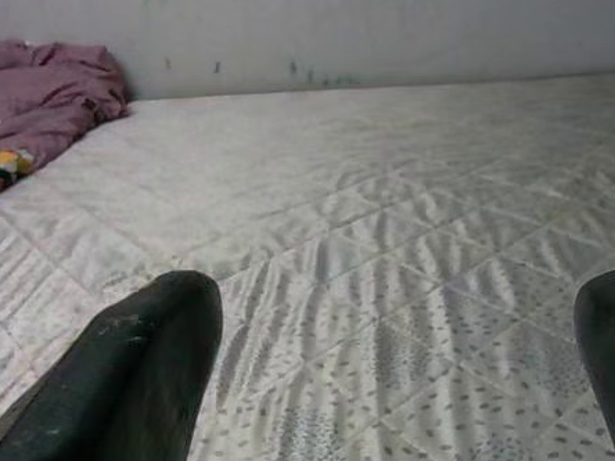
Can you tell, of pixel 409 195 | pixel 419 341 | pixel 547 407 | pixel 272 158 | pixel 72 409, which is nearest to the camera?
pixel 72 409

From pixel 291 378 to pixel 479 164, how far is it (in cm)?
53.6

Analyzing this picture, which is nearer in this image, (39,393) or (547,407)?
(39,393)

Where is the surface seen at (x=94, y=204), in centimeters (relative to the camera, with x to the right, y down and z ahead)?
(-32.7, -3.9, 91.4)

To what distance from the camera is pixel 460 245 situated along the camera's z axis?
2.215 ft

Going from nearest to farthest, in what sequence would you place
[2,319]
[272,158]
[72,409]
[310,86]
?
1. [72,409]
2. [2,319]
3. [272,158]
4. [310,86]

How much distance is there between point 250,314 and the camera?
23.59 inches

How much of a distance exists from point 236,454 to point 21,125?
0.979 m

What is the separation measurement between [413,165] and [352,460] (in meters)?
0.583

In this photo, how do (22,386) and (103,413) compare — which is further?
(22,386)

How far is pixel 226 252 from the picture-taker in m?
0.725

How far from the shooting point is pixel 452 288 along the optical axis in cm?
59.7

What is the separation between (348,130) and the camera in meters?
1.087

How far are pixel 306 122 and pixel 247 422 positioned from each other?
2.622ft

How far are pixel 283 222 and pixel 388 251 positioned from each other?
16.8 centimetres

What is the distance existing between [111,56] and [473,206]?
1.019 meters

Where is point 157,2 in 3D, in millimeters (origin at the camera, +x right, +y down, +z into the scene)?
(-338, -518, 1358)

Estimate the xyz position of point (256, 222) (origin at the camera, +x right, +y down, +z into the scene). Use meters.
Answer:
(-0.068, -0.010, 0.790)

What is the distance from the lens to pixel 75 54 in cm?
138.3

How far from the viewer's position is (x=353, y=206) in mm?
799

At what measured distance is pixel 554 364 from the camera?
0.476 metres

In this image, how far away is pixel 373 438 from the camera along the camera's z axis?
43.1 cm
